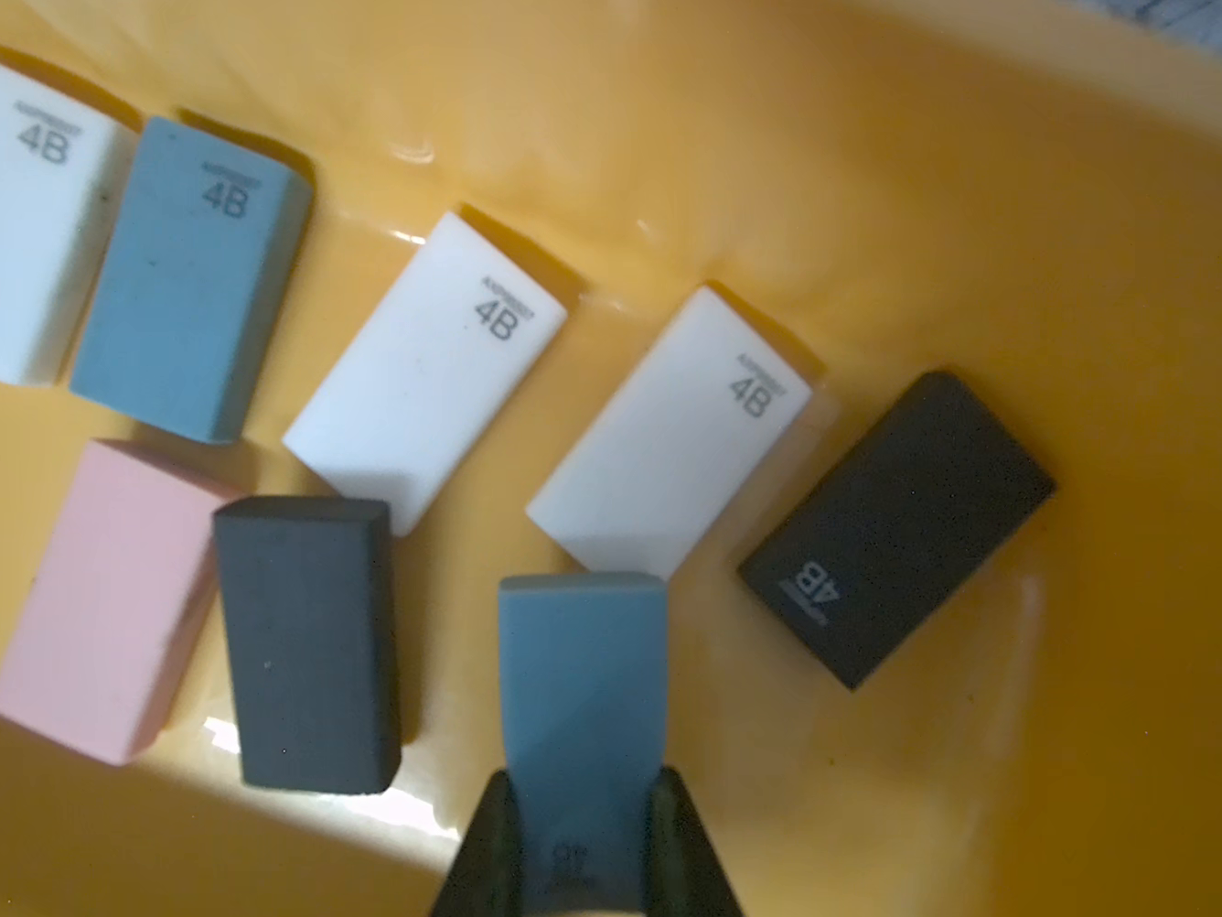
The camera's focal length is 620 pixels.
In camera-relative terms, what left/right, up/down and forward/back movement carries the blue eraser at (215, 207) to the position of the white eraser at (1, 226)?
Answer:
left: 3.3 cm, down: 0.3 cm, back: 0.1 cm
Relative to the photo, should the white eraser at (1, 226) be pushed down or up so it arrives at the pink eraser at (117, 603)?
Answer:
down
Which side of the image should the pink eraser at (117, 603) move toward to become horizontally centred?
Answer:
right
